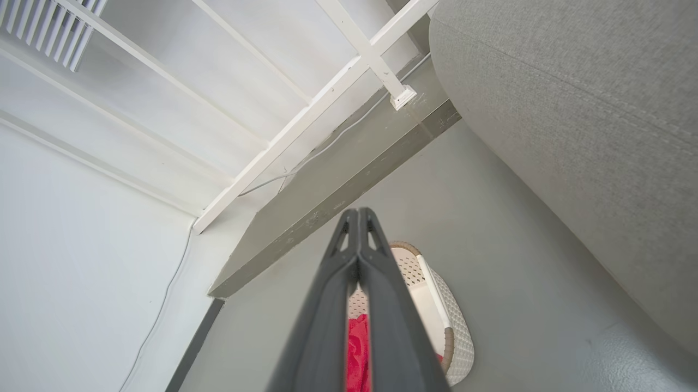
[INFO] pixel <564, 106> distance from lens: 19.9 cm
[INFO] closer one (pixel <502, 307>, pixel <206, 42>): Pixel <502, 307>
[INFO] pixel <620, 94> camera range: 16.0 cm
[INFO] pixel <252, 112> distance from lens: 100.9 cm
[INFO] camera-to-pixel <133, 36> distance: 79.3 cm
